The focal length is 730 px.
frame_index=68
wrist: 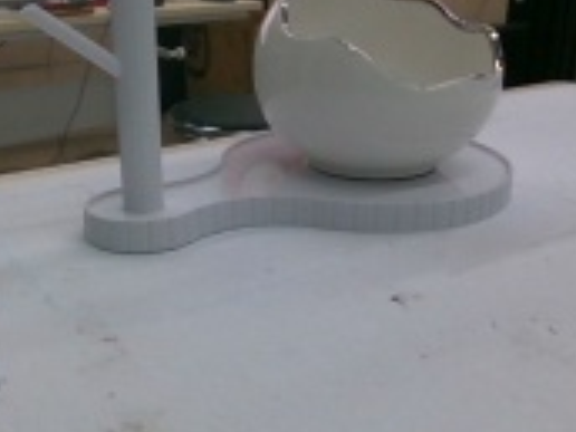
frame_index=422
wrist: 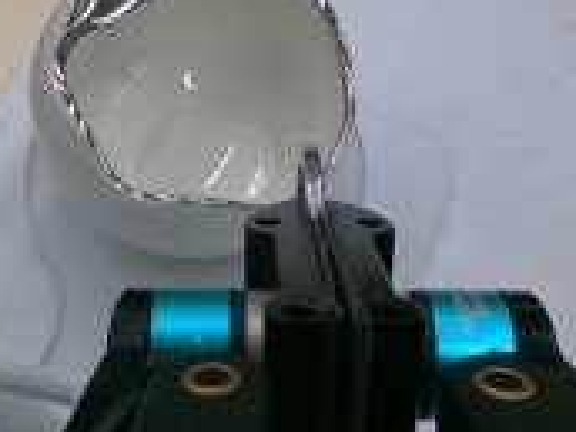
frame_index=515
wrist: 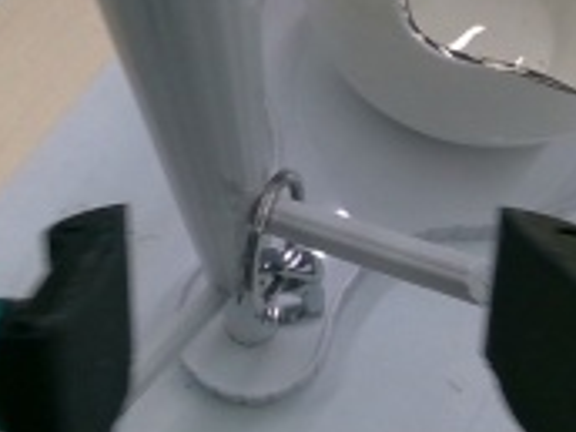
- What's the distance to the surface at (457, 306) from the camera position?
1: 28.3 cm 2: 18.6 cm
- 1
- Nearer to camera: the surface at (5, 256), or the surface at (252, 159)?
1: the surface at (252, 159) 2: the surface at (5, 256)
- 1
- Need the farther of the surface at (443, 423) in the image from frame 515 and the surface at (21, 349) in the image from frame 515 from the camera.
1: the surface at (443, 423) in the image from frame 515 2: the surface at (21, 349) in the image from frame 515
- 1
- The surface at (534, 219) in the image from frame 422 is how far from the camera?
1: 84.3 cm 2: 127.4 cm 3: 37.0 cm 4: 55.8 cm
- 3
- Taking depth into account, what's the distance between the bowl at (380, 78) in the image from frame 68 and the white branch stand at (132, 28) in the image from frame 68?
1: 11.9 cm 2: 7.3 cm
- 1
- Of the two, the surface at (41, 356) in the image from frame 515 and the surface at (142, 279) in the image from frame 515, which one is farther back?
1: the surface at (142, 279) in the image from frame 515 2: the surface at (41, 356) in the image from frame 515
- 1
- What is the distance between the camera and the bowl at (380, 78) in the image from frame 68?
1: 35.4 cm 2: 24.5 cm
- 1
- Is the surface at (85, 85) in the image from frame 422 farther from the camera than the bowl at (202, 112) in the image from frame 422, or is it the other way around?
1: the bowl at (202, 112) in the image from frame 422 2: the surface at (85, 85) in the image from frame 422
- 1
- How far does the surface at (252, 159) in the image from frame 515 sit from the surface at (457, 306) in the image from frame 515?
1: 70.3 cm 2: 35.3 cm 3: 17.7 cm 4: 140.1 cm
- 3
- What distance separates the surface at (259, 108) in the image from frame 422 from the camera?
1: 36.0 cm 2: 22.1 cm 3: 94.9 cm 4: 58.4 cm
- 1
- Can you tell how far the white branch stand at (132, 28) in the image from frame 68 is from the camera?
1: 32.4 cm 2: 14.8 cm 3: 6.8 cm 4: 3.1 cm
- 1
